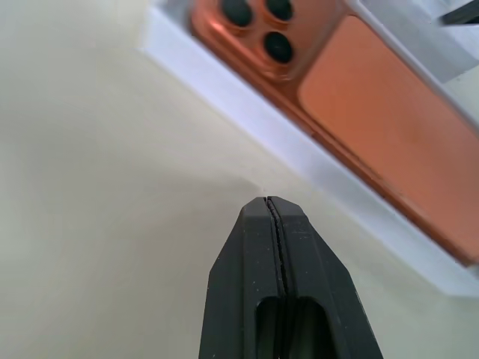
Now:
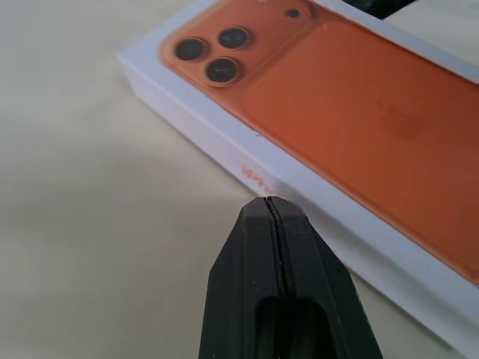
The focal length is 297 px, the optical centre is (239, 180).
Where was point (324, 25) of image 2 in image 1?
out of view
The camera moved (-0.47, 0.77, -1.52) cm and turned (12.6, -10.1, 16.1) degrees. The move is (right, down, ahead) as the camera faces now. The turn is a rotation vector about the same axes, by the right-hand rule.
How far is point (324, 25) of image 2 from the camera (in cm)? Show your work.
In image 1: out of view, so can't triangulate
Estimated depth ≈ 12.4 cm
